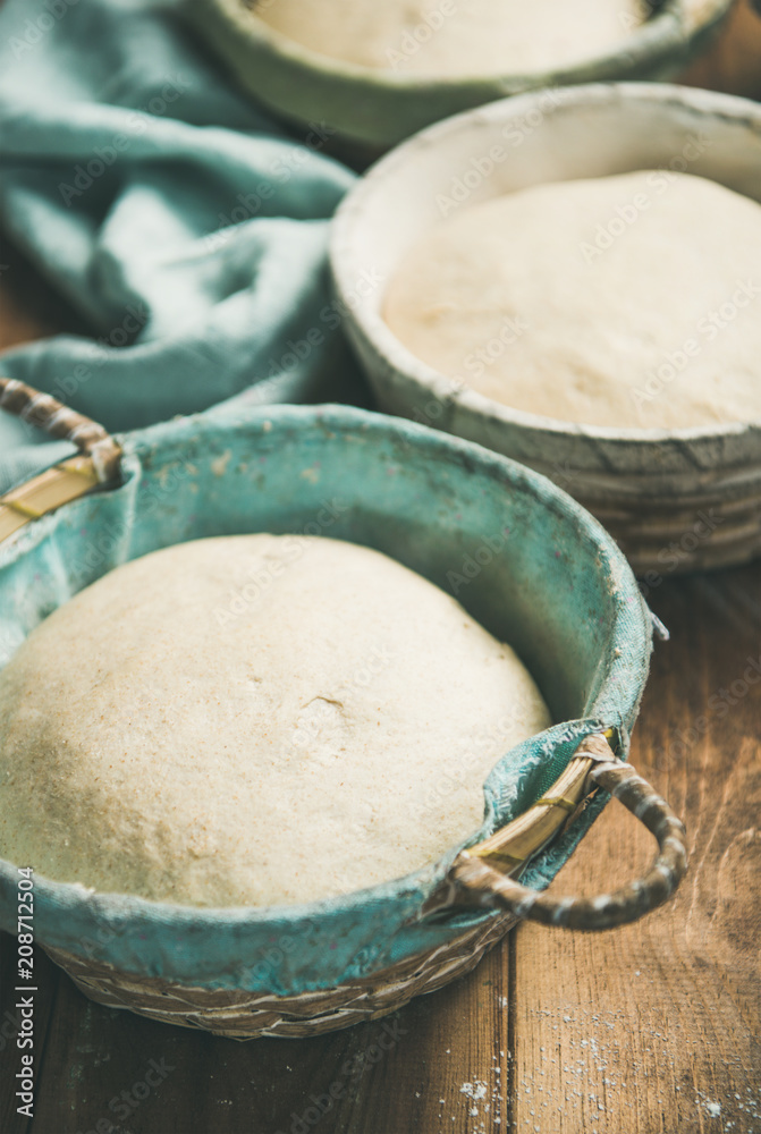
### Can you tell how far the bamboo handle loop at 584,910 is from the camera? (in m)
0.495

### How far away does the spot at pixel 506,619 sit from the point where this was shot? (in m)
0.725

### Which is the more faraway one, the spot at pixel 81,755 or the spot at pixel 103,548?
spot at pixel 103,548

